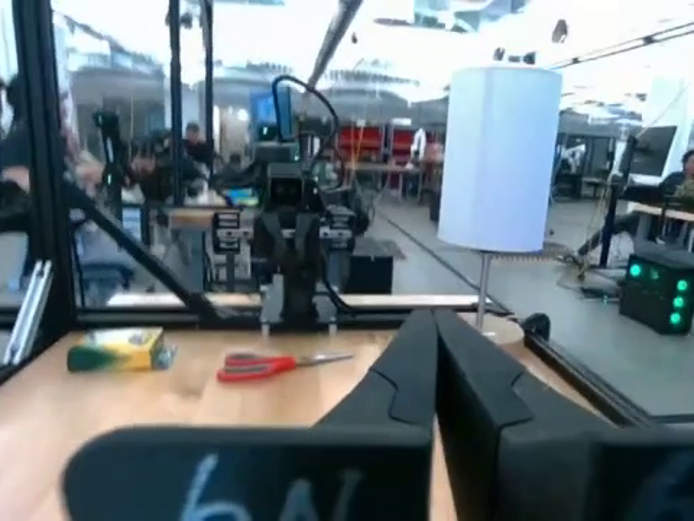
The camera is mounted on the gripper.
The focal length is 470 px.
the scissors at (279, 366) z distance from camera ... 0.65 m
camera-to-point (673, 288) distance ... 3.37 m
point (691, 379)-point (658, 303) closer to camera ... point (691, 379)
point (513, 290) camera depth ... 4.36 m
